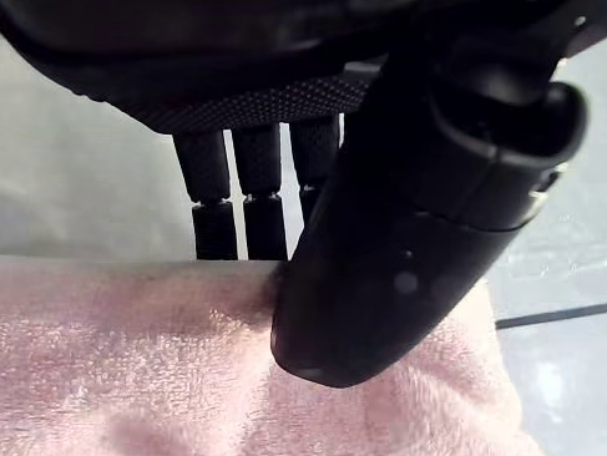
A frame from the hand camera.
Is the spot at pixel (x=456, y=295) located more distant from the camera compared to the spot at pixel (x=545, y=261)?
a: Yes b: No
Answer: b
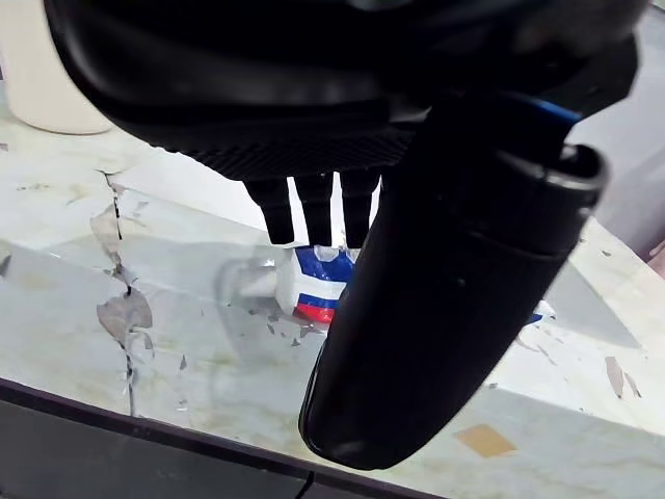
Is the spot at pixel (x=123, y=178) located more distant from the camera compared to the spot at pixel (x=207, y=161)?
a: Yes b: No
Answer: a
